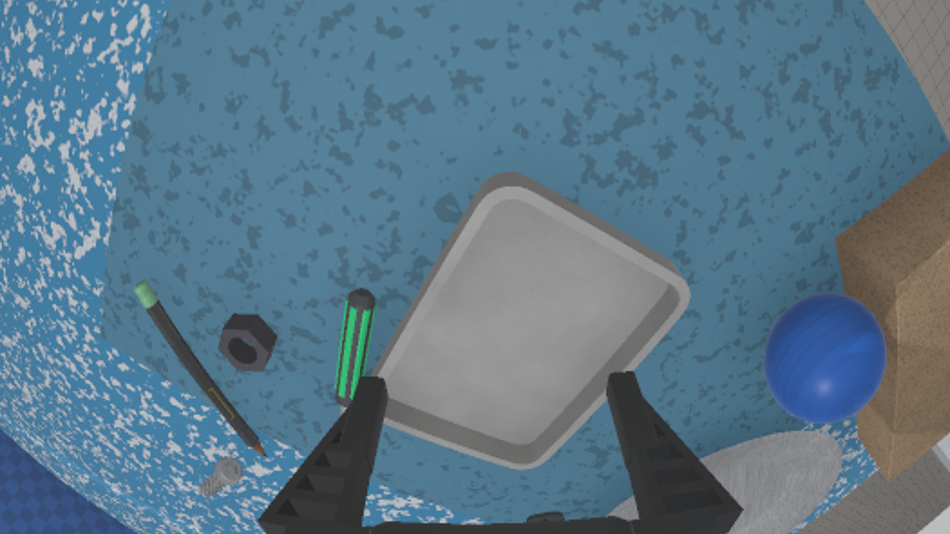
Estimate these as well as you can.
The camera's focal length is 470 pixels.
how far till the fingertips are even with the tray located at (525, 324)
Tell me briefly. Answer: 0.064 meters in the pointing direction.
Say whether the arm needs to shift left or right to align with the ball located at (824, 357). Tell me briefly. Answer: The ball located at (824, 357)? right.
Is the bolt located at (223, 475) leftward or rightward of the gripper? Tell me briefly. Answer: Left, no doubt.
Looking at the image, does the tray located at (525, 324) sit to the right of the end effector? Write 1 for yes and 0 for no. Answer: 1
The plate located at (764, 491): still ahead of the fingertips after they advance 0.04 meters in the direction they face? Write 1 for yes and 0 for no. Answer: 1
